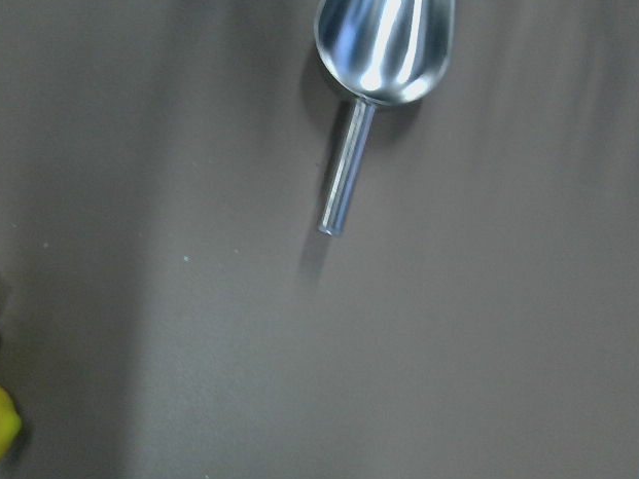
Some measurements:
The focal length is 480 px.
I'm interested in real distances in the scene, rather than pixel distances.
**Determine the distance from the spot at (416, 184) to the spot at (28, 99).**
11.4in

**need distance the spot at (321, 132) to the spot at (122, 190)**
6.0in

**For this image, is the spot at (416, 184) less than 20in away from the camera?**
Yep

